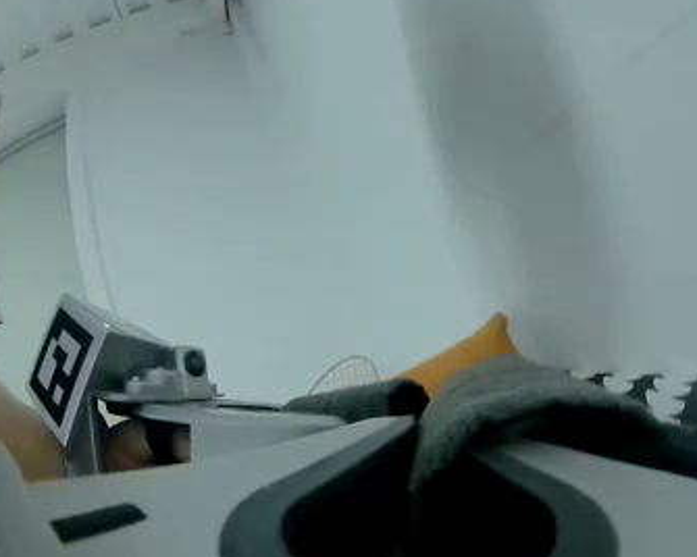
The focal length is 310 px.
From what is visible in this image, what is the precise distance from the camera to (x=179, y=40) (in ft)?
4.945

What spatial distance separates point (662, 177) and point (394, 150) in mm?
499

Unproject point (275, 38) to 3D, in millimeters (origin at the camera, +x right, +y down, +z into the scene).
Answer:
(-333, -938, 1082)

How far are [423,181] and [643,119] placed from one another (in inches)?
15.77

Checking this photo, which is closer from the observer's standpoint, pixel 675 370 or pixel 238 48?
pixel 675 370

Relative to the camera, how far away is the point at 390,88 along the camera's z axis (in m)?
0.531

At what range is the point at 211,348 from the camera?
1281 millimetres

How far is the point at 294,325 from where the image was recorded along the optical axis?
1.342 meters

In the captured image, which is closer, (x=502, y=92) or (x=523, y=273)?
(x=502, y=92)

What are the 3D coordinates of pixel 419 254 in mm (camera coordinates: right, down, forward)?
(155, -53, 683)

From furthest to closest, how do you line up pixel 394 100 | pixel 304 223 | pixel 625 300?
pixel 304 223 > pixel 394 100 > pixel 625 300

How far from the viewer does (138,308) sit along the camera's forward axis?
1263 millimetres

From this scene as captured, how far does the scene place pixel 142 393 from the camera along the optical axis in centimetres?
15.9

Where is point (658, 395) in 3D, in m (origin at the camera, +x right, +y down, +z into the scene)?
(0.299, 0.125, 0.207)

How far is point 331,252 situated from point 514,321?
98.1 cm

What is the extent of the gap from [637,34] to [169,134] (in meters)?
1.752

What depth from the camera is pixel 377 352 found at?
1101 millimetres

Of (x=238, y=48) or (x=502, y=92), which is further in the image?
(x=238, y=48)

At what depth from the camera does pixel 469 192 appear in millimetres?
447

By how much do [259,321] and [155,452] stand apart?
1.221 m

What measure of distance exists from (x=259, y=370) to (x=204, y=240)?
1.954 ft

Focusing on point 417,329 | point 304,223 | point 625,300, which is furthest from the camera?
point 304,223

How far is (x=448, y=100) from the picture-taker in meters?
0.404
